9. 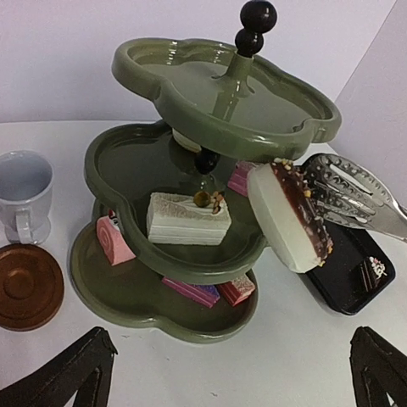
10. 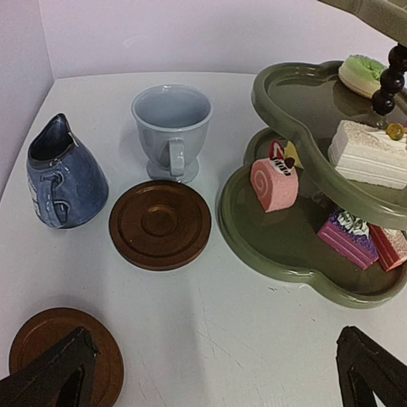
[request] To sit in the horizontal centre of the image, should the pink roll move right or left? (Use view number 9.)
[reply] right
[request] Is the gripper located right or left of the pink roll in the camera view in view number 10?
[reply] left
